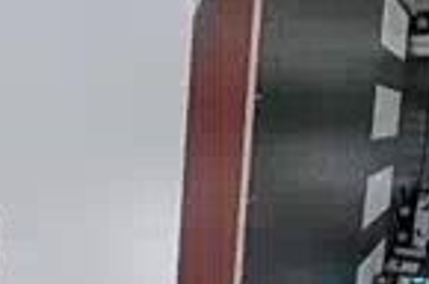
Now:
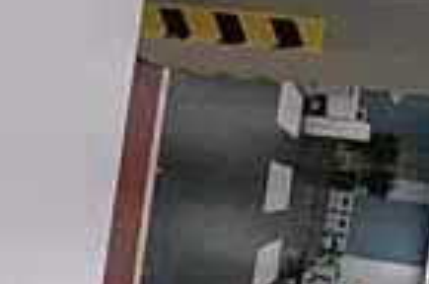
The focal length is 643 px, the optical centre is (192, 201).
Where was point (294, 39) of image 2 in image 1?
out of view
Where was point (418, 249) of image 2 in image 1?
out of view
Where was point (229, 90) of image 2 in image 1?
[326, 11]
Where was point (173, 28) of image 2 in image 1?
out of view
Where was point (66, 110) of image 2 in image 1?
out of view
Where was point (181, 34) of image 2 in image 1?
out of view
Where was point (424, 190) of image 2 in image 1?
out of view
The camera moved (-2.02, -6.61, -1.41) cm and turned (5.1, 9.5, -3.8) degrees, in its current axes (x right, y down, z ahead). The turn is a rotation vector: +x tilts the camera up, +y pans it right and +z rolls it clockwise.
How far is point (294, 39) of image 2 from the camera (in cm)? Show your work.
Same point in image 1: out of view, so can't triangulate
Depth by eye ~ 206.1 cm
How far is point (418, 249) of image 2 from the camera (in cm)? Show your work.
Same point in image 1: out of view, so can't triangulate
Depth by eye ~ 1333.8 cm
